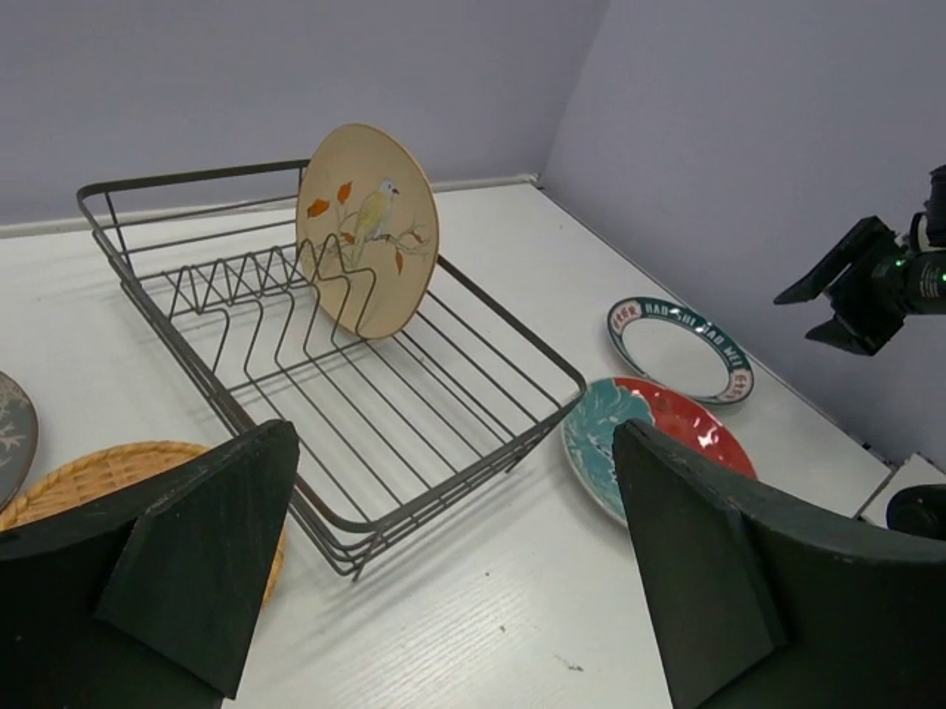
Which way should the camera pan to push the grey plate at (18, 414) out of the frame as quickly as possible: left or right? right
Someone facing the camera is told to glance toward the grey plate at (18, 414). With 12 o'clock straight ahead, should they glance nearer 3 o'clock or 9 o'clock? 3 o'clock
Right or left: which direction should I push the woven orange plate at (107, 471) to close its gap with the photo's centre line? right
